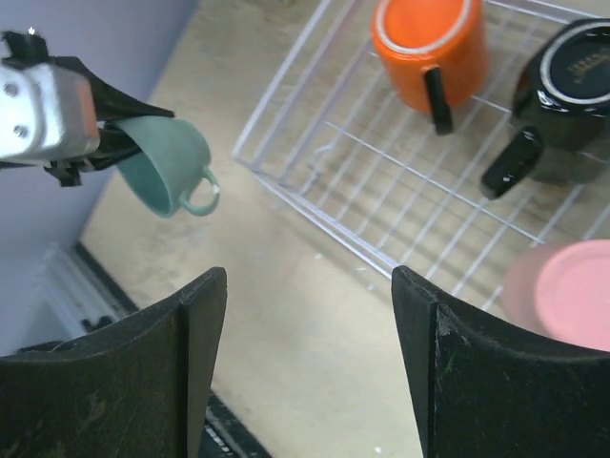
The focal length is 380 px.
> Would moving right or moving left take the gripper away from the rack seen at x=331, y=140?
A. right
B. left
B
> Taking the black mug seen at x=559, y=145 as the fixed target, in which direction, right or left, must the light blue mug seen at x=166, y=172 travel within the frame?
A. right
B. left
A
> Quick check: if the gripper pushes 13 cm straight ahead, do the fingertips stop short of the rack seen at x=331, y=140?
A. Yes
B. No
A
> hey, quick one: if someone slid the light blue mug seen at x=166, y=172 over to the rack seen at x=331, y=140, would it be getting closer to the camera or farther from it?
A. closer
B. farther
B
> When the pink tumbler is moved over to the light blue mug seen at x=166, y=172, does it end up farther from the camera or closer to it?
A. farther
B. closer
A
